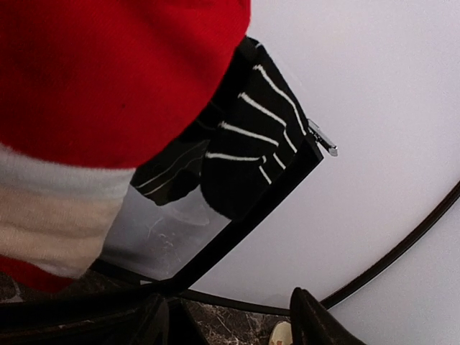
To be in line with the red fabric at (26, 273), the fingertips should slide 68 mm to the left.
